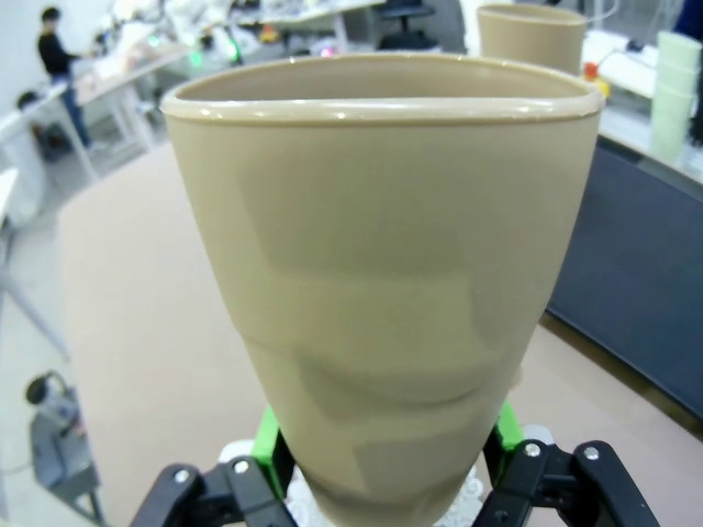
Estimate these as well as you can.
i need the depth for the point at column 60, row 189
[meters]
2.852
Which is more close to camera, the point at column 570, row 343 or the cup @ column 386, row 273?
cup @ column 386, row 273
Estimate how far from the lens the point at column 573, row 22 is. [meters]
0.207
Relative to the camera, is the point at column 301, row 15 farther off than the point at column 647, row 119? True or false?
True.
